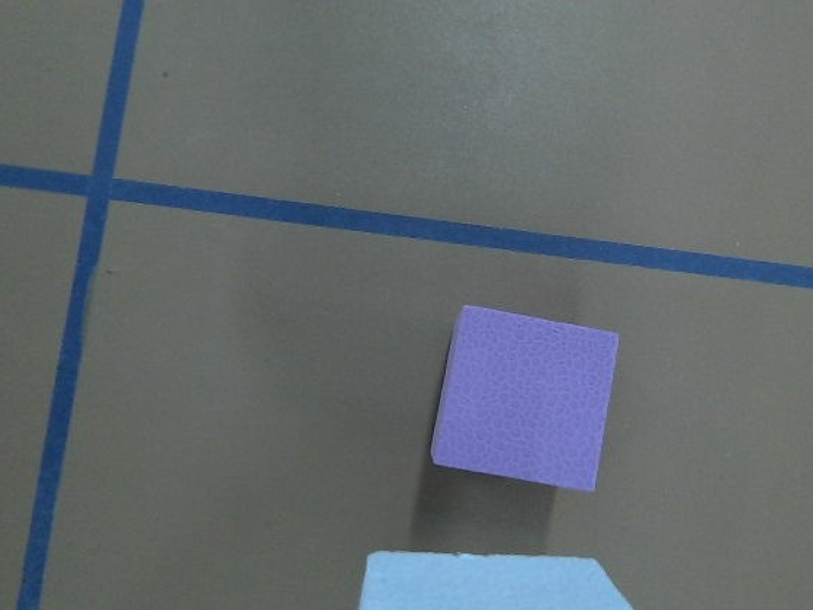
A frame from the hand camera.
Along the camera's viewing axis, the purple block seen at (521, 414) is 25cm out.
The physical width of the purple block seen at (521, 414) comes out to 6cm.
